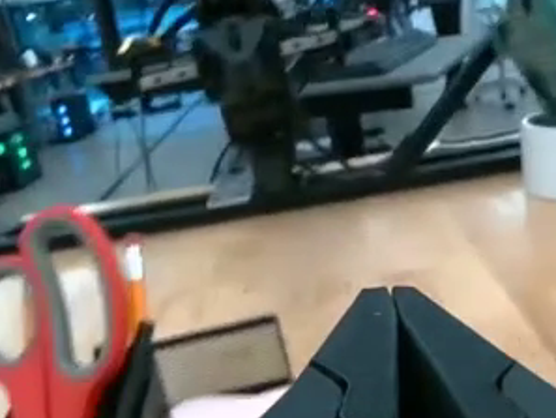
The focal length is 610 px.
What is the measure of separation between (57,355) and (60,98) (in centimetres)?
477.8

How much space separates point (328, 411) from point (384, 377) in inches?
0.40

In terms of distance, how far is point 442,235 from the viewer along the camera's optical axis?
549 mm

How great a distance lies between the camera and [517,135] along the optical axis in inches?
28.34

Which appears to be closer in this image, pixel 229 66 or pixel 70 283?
pixel 229 66

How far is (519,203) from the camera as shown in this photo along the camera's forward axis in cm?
58.0

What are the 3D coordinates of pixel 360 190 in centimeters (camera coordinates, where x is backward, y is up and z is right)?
(-69.0, 2.2, 9.6)

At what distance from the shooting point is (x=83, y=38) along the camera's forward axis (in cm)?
487.7

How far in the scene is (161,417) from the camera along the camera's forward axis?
0.246m

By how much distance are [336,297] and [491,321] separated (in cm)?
12.7

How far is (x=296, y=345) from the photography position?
1.391 ft

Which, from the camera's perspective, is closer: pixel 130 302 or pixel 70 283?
pixel 130 302

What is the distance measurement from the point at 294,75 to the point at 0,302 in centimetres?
35.5

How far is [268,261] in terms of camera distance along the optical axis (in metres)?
0.574

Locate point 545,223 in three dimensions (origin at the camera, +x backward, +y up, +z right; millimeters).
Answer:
(-526, -14, 241)

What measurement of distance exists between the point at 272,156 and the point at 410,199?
16.7 centimetres

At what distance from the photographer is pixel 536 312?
15.65 inches

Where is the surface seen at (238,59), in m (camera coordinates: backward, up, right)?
(-0.490, 0.120, -0.030)

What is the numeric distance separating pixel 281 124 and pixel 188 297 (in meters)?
0.245

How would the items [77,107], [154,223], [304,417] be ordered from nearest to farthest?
[304,417], [154,223], [77,107]

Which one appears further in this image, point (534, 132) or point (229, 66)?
point (534, 132)

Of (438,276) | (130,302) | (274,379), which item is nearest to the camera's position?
(130,302)

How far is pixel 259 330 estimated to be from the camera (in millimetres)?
360
